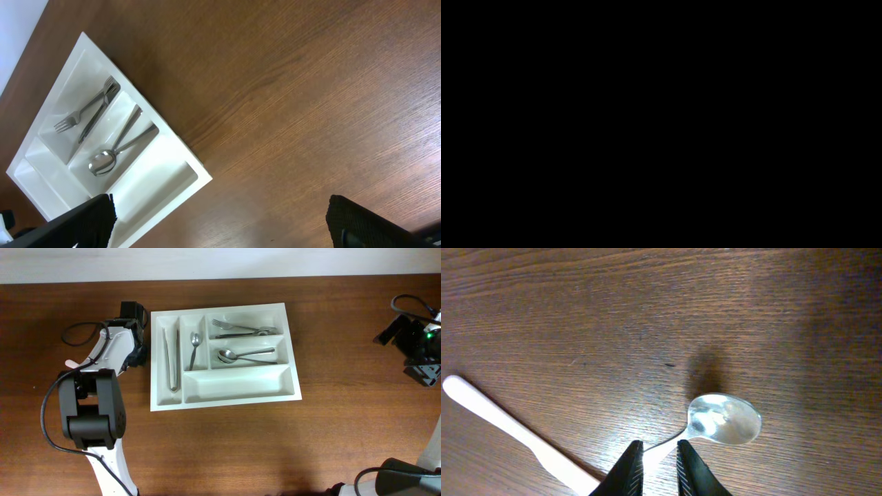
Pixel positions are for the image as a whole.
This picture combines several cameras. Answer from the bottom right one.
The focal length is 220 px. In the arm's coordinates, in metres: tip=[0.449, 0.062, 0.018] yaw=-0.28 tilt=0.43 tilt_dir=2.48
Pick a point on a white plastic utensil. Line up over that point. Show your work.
White plastic utensil: pixel (510, 427)
Where the gripper would land: (677, 426)
Gap right in the picture ~ -0.132 m
Gap up in the picture ~ -0.031 m
Picture right, in the arm's axes = (cos(yaw), sin(yaw)) = (cos(-0.28), sin(-0.28)) = (0.961, -0.276)
Picture up, in the arm's axes = (-sin(yaw), cos(yaw)) = (0.276, 0.961)
Move = gap right * picture right + gap up * picture up = -0.132 * (0.961, -0.276) + (-0.031) * (0.276, 0.961) = (-0.135, 0.007) m
New position = tip + move = (0.449, 0.062) + (-0.135, 0.007) = (0.314, 0.069) m
Distance to move = sqrt((-0.135)**2 + 0.007**2) = 0.135 m
Lined up before moving (within 0.02 m)? 0.135 >= 0.02, so no
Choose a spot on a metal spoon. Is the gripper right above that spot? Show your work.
Metal spoon: pixel (725, 419)
Where the gripper would land: (677, 426)
Gap right in the picture ~ 0.023 m
Gap up in the picture ~ 0.013 m
Picture right, in the arm's axes = (cos(yaw), sin(yaw)) = (cos(-0.28), sin(-0.28)) = (0.961, -0.276)
Picture up, in the arm's axes = (-sin(yaw), cos(yaw)) = (0.276, 0.961)
Move = gap right * picture right + gap up * picture up = 0.023 * (0.961, -0.276) + 0.013 * (0.276, 0.961) = (0.026, 0.006) m
New position = tip + move = (0.449, 0.062) + (0.026, 0.006) = (0.475, 0.068) m
Distance to move = sqrt(0.026**2 + 0.006**2) = 0.027 m
Lined up (within 0.02 m)? 0.027 >= 0.02, so no
